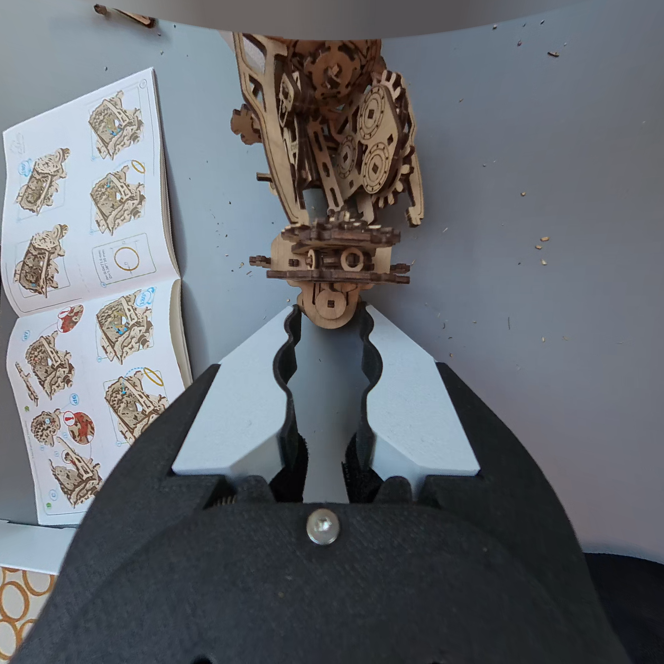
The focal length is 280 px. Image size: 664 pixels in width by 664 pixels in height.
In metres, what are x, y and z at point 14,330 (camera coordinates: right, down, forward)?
(-0.235, -0.001, 0.206)

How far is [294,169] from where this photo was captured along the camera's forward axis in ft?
0.389

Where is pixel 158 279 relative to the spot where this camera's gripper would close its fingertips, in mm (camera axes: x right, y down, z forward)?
(-115, -20, 32)

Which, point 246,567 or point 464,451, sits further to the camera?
point 464,451

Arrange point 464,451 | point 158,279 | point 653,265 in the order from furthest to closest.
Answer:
point 158,279, point 653,265, point 464,451

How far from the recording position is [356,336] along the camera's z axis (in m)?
0.160

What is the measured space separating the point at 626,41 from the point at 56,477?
16.49 inches

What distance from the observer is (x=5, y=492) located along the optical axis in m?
0.210

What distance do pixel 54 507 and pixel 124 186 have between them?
0.753 feet

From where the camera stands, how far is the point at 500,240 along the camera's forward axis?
5.76 inches

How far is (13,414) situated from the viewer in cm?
21.0

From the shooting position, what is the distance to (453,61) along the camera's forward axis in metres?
0.154

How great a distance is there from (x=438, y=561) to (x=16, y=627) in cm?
34.0

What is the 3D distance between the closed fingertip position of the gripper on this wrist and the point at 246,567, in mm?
120

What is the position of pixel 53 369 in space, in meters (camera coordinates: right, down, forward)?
(-0.189, 0.025, 0.189)

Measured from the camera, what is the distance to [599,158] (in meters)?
0.138

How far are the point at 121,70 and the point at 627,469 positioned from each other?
391mm

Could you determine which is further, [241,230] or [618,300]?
[241,230]

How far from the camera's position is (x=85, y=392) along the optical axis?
18.4 centimetres

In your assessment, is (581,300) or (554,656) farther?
(581,300)

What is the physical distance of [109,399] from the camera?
0.590 feet

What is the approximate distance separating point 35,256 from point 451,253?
11.10 inches

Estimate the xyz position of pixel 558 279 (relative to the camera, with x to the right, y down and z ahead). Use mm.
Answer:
(114, -26, 140)

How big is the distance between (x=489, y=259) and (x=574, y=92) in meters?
0.092

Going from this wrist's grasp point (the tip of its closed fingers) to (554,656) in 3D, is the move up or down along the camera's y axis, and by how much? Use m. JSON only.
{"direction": "down", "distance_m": 0.058}

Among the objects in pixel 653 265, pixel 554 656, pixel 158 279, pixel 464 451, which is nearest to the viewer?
pixel 554 656

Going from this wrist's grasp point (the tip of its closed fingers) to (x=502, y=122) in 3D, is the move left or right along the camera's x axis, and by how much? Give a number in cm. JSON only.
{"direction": "right", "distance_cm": 9.1}
